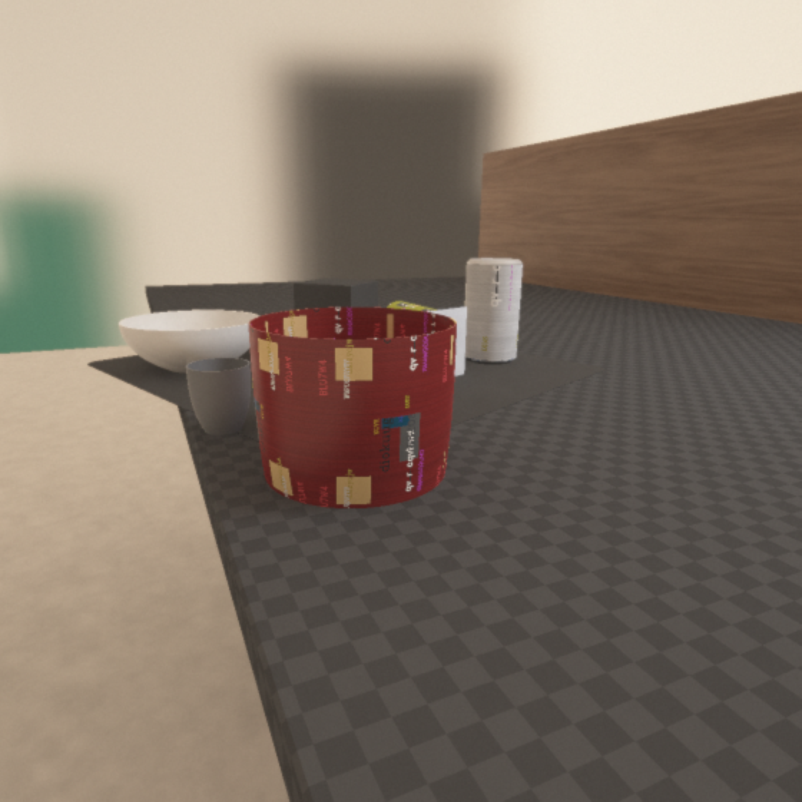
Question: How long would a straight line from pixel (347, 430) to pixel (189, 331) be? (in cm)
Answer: 33.8 cm.

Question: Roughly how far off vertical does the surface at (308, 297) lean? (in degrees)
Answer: 0 deg.

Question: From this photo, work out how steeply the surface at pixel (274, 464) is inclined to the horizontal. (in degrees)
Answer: 85 deg.

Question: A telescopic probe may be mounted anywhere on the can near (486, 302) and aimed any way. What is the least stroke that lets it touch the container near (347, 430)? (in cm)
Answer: 27.5 cm.

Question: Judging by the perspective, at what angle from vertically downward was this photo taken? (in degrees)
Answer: 73 deg.

